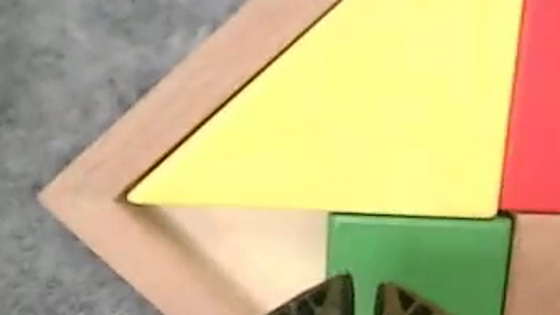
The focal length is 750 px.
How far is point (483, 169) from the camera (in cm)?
13.9
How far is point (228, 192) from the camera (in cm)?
13.7
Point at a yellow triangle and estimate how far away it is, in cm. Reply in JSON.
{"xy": [378, 114], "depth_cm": 13.5}
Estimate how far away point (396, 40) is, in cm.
13.1
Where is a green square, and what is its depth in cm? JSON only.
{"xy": [448, 259], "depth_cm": 14.3}
